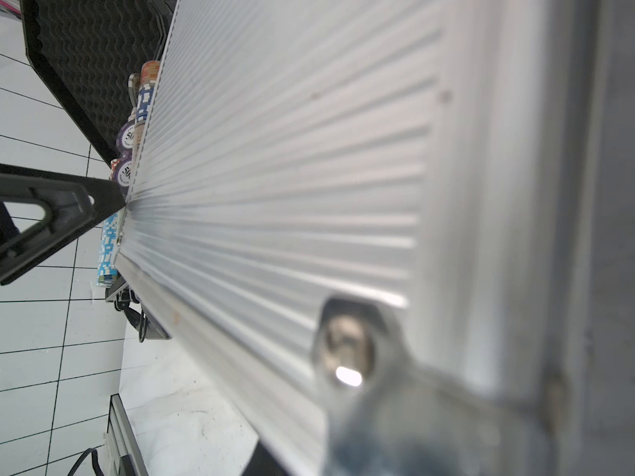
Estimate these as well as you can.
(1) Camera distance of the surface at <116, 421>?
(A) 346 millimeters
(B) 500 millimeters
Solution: (B)
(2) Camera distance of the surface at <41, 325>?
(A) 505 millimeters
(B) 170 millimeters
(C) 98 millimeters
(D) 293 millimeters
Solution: (A)
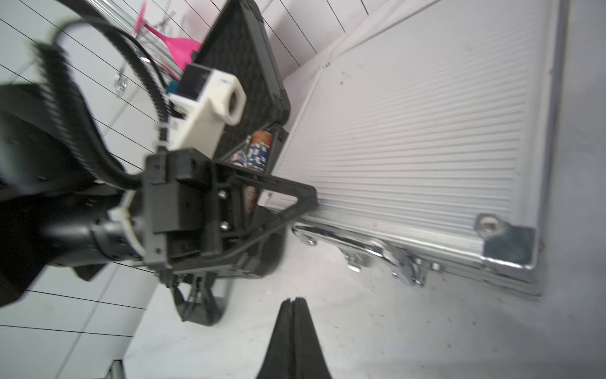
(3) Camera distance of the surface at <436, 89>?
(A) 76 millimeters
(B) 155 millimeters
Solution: (B)
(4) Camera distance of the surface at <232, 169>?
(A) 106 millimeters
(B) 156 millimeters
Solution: (B)
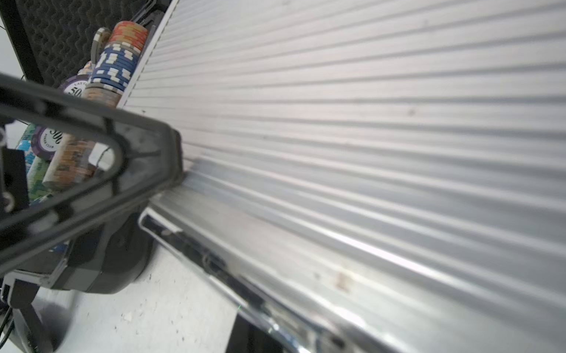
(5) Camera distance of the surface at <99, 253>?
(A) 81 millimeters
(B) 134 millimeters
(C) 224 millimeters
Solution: (B)
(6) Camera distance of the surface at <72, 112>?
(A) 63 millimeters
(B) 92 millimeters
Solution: (A)
